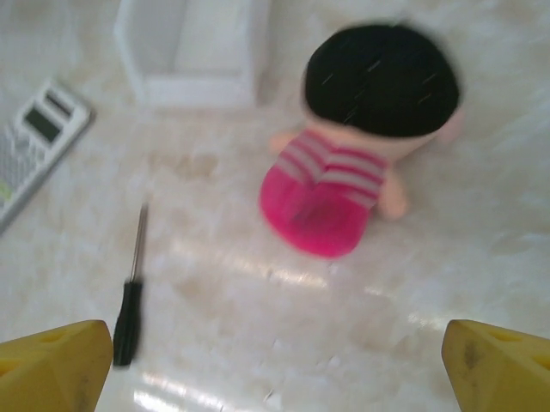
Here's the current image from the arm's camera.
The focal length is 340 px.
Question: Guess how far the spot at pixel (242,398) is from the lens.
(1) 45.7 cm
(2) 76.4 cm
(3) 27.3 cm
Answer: 3

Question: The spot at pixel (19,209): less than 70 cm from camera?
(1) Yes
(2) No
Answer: 1

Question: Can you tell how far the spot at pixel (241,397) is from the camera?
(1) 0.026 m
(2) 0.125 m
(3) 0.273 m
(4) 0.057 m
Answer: 3

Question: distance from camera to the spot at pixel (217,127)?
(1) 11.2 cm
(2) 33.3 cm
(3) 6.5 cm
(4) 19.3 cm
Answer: 2

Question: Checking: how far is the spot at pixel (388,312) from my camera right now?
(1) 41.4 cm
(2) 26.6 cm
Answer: 2

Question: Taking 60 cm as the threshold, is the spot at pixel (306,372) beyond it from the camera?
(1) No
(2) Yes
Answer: 1

